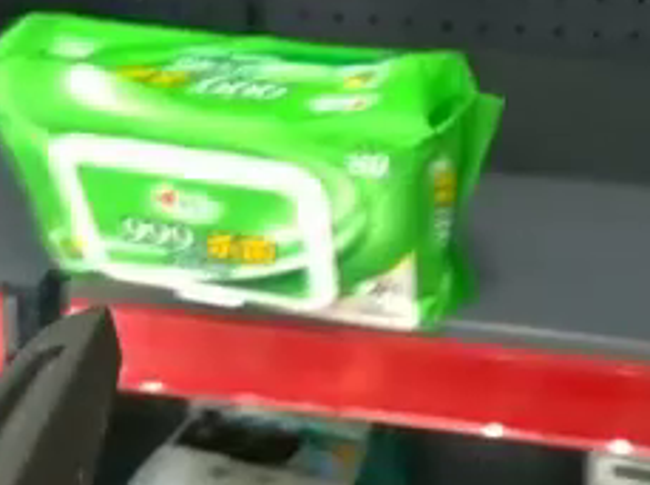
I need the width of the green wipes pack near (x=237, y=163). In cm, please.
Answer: Probably around 12 centimeters.
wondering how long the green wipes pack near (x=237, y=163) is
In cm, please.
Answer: It comes to about 21 centimeters.
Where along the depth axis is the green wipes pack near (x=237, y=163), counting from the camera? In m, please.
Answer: That's 0.37 meters.
